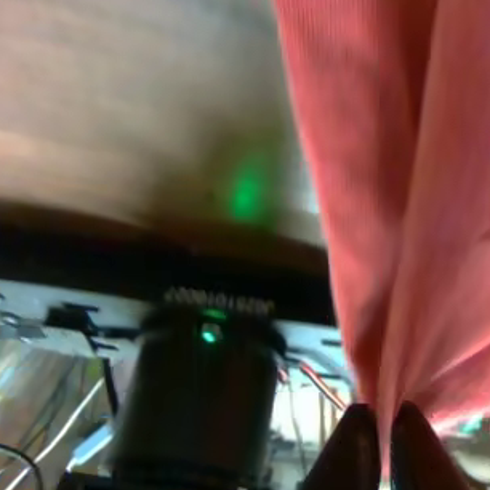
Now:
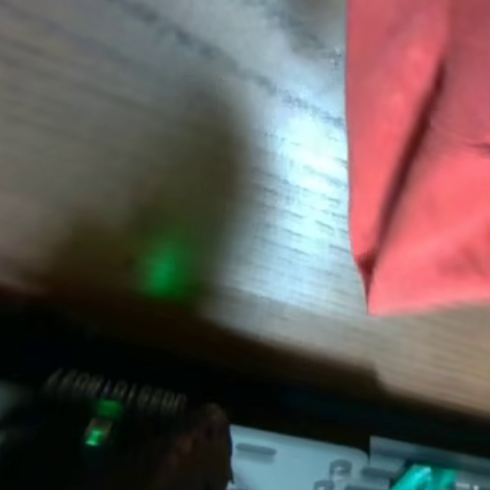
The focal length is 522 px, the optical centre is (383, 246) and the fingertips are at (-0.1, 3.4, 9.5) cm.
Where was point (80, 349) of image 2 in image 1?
[186, 269]
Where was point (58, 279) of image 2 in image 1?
[157, 216]
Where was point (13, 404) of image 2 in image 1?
[146, 315]
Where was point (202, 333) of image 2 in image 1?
[282, 249]
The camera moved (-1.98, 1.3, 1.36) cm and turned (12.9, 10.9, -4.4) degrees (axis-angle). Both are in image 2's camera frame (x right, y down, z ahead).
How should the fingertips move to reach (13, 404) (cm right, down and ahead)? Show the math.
In image 1: (146, 315)
Lens distortion: small, but the point shifts too little to triangulate reliably
Estimated depth ≈ 17.1 cm
Right of the camera ≈ -12.3 cm
Down from the camera ≈ 5.3 cm
Offset = (right, down, depth) - fingertips = (-12.3, 5.3, 17.1) - (-0.1, 3.4, 9.5) = (-12.2, 1.9, 7.6) cm
Would closing now pinch that exact spot? no
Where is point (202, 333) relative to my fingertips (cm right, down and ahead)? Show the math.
In image 1: (282, 249)
Lens distortion: small
Corrected for the turn = (282, 249) rotated by (-12.9, -10.9, 4.4) degrees = (164, 360)
Shift in x = 164 - 202 = -38 px
Pixels from centre = 164 - 383 = -219 px
Depth = (focal length · move right - pixels from centre · move ahead) / shift = (522 · (-1.98) - (-219) · 1.36) / (-38) = (-1033.56 - (-297.84)) / (-38) = -735.72 / (-38) = 19.4 cm
Right of the camera = (x - centre x) · depth / focal length = (202 - 383) · 19.4 / 522 = -6.7 cm
Down from the camera = (y - centre y) · depth / focal length = (333 - 246) · 19.4 / 522 = 3.2 cm
Offset = (right, down, depth) - fingertips = (-6.7, 3.2, 19.4) - (-0.1, 3.4, 9.5) = (-6.6, -0.2, 9.9) cm
Would closing now pinch that exact spot? no
